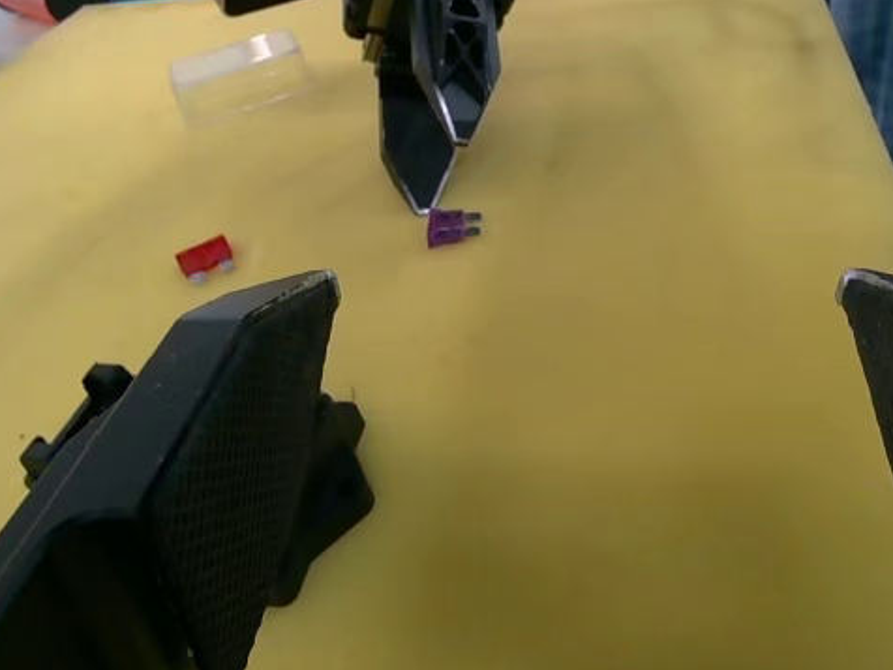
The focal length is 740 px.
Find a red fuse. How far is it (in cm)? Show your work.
Pixel: (199, 259)
Endpoints: (183, 270), (231, 250)
Size in pixels = sqrt((231 - 183)^2 + (270 - 250)^2) = 52 px
Physical size ≈ 1.8 cm
Distance from the camera = focal length * physical size / size in pixels = 740 * 1.8 / 52 = 25.6 cm
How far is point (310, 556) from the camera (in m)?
0.165
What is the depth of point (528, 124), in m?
0.314
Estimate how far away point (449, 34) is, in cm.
25.4
